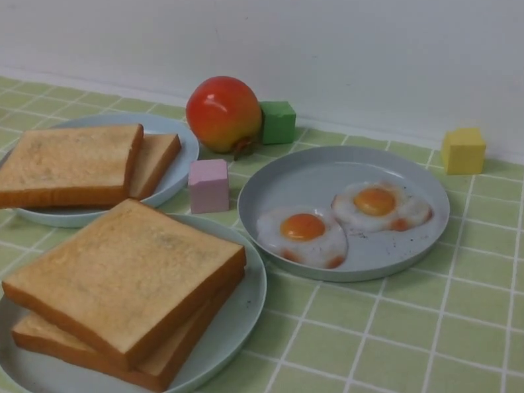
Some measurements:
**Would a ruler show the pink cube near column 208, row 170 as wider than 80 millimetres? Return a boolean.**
false

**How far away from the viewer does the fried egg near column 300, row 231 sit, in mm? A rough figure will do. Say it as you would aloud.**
five hundred twelve millimetres

